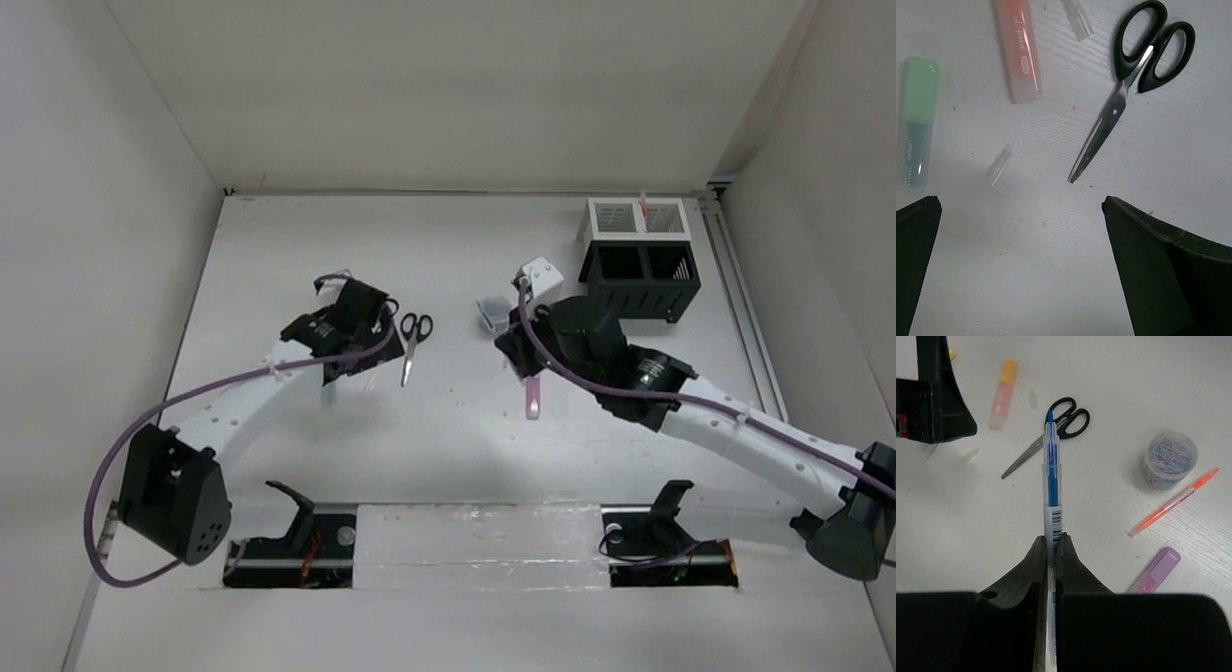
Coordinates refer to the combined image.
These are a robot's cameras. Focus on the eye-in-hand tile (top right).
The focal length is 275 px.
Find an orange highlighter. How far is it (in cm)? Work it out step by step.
Location: (1018, 49)
Edges: (1004, 52), (1035, 46)
Size in the image = sqrt((1035 - 1004)^2 + (52 - 46)^2) = 32 px
Physical size ≈ 2.4 cm
Distance from the camera = focal length * physical size / size in the image = 275 * 2.4 / 32 = 20.6 cm
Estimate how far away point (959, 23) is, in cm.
20.0
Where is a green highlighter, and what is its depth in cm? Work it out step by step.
Location: (918, 120)
Edges: (907, 187), (923, 59)
Size in the image = sqrt((923 - 907)^2 + (187 - 59)^2) = 129 px
Physical size ≈ 9.9 cm
Distance from the camera = focal length * physical size / size in the image = 275 * 9.9 / 129 = 21.1 cm
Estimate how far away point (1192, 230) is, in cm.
28.1
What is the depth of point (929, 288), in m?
0.264
